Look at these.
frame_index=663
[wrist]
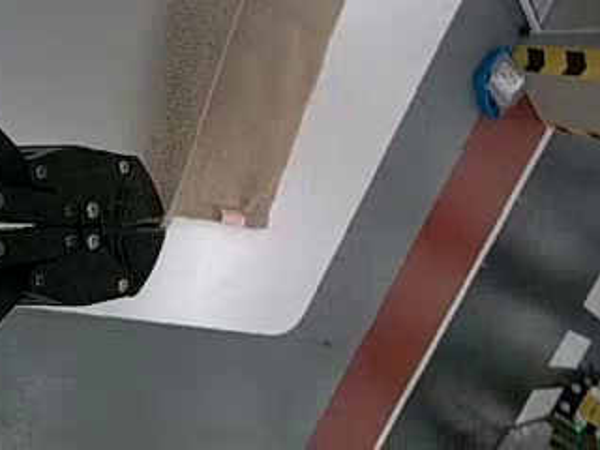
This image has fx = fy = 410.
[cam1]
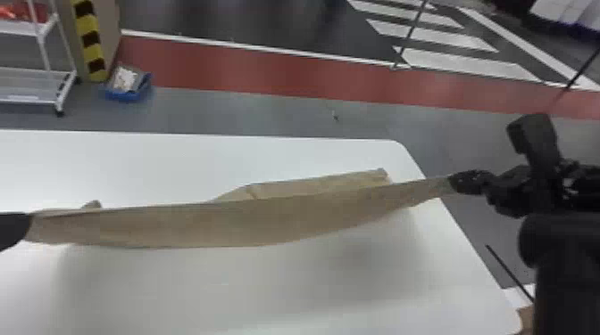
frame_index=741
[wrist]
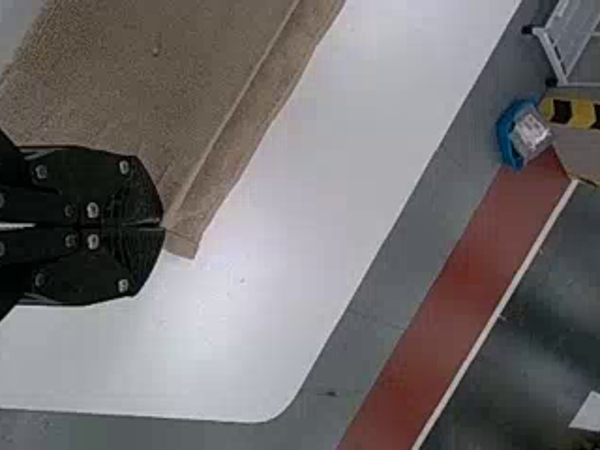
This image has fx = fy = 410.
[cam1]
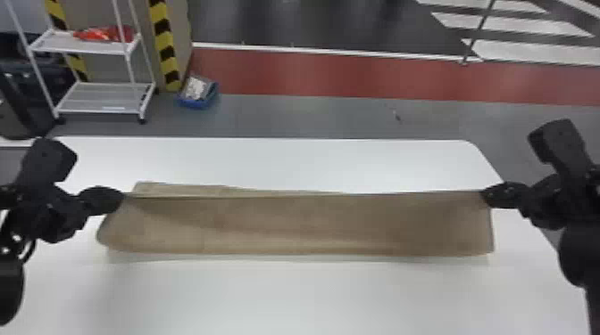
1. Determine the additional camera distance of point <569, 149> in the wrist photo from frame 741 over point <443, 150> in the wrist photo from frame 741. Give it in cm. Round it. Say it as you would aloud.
forty-four centimetres
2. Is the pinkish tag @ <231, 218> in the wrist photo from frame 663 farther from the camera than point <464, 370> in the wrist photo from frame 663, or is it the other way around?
point <464, 370> in the wrist photo from frame 663
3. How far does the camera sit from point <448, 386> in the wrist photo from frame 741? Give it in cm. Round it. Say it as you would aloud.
two hundred sixty-nine centimetres
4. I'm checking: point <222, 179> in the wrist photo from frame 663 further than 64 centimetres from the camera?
no
